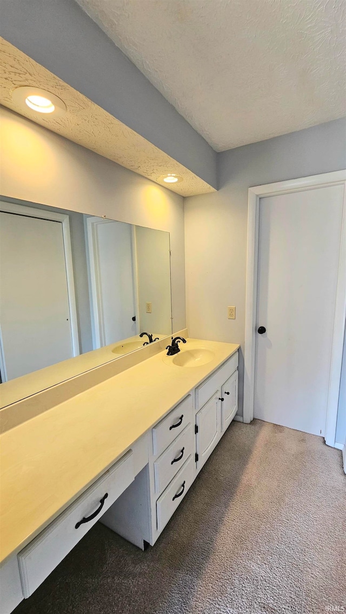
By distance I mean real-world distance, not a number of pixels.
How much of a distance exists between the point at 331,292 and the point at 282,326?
1.49ft

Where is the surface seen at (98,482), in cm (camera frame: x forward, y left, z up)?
(84, 26, -61)

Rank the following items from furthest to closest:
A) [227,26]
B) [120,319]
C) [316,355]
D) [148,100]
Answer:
[316,355]
[120,319]
[148,100]
[227,26]

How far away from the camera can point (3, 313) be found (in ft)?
3.39

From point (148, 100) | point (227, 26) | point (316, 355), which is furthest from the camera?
point (316, 355)

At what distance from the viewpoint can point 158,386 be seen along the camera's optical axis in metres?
1.40

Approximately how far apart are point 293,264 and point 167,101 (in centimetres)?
145

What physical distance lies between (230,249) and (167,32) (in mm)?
1401

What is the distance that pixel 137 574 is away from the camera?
1.16m

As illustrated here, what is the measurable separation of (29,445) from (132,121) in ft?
4.87

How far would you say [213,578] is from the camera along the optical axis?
1150 millimetres

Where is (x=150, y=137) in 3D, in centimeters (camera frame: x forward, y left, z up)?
(127, 12, 89)

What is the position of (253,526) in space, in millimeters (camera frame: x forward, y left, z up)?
(1383, -457, -1249)

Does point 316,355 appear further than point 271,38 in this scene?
Yes

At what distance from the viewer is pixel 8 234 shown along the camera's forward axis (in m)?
1.04

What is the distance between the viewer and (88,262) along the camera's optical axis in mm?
1407

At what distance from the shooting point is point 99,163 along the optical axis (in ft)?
4.62

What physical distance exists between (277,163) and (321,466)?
2.30 meters

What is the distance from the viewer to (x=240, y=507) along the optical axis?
1.50 m

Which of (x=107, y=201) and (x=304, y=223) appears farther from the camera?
(x=304, y=223)

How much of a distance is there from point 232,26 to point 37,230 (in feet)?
3.96

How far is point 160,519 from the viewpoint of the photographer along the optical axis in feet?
4.00

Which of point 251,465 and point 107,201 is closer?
point 107,201
